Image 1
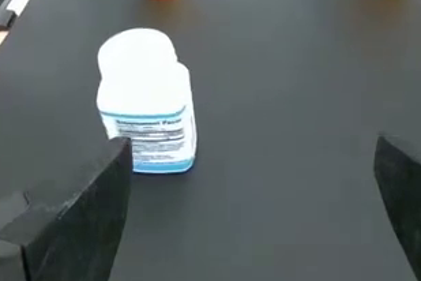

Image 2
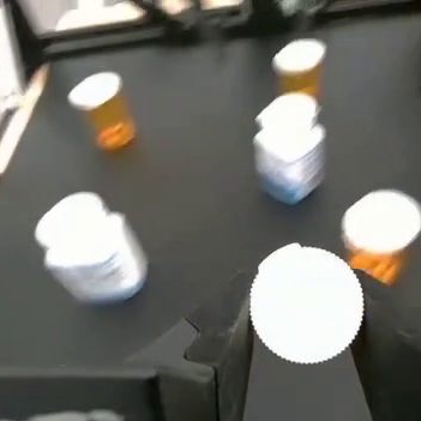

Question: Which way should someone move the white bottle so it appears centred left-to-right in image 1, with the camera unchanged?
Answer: right

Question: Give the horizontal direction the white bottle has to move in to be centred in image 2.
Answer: left

